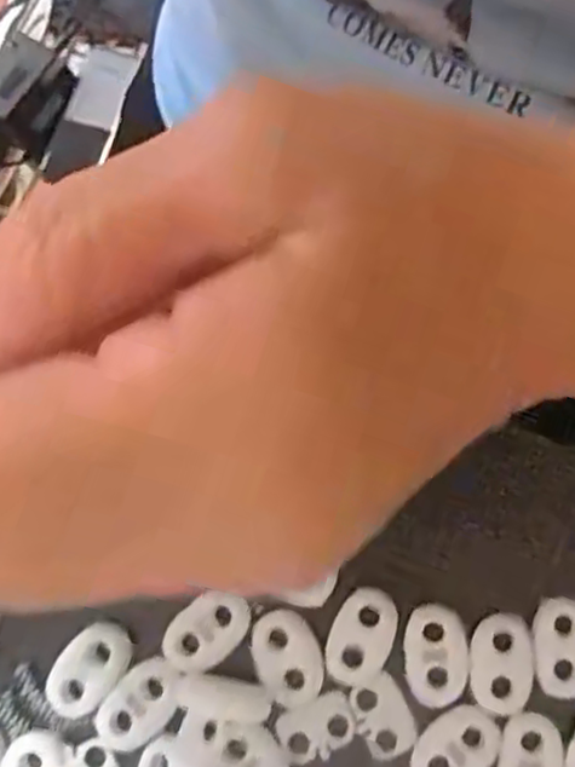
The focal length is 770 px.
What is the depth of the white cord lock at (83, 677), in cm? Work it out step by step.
Opposite edges: (121, 626), (54, 712)
Actual size ≈ 2.6 cm
Size in the image = sqrt((121 - 54)^2 + (712 - 626)^2) = 109 px
Distance = focal length * actual size / size in the image = 770 * 2.6 / 109 = 18.4 cm
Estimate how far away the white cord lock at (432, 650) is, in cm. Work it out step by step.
Opposite edges: (432, 604), (439, 709)
Actual size ≈ 2.5 cm
Size in the image = sqrt((439 - 432)^2 + (709 - 604)^2) = 105 px
Distance = focal length * actual size / size in the image = 770 * 2.5 / 105 = 18.3 cm
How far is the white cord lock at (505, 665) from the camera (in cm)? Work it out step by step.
Opposite edges: (502, 613), (501, 716)
Actual size ≈ 2.5 cm
Size in the image = sqrt((502 - 501)^2 + (716 - 613)^2) = 103 px
Distance = focal length * actual size / size in the image = 770 * 2.5 / 103 = 18.7 cm
